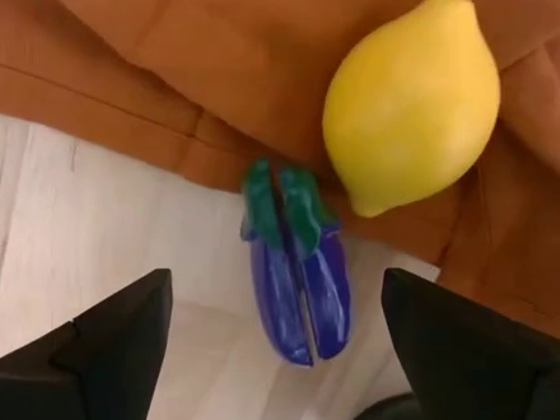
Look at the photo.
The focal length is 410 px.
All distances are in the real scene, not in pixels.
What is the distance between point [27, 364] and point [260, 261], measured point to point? The actual distance between point [27, 364] and point [260, 261] is close to 0.086 metres.
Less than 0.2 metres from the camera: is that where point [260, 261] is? Yep.
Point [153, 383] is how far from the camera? The distance between the camera and point [153, 383] comes out to 0.090 metres.
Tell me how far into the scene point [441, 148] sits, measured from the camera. Point [441, 148] sits 0.111 metres from the camera.
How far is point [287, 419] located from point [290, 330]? Point [290, 330] lies at a distance from point [287, 419] of about 0.085 metres.
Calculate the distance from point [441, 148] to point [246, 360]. The distance separating point [441, 148] and point [246, 360] is roughly 0.121 metres.
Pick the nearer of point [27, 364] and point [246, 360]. Comparing how far point [27, 364] and point [246, 360] are from the camera, the nearer is point [27, 364].
